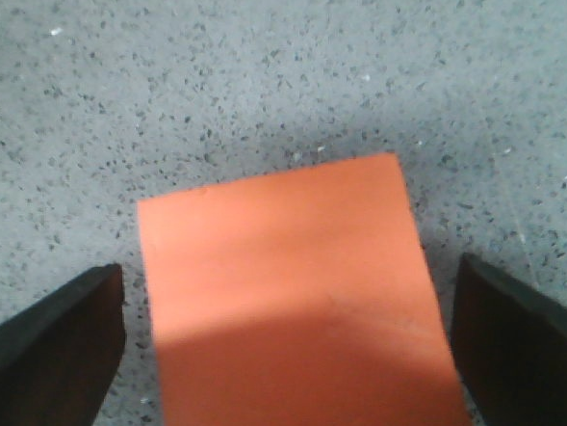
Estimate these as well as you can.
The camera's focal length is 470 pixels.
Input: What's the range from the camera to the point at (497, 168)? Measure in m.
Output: 0.170 m
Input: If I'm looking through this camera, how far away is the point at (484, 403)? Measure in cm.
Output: 9.2 cm
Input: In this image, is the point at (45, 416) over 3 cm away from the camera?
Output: yes
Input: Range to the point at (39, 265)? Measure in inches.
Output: 6.3 in
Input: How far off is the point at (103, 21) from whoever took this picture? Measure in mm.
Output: 183 mm
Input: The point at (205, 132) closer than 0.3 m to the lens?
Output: yes
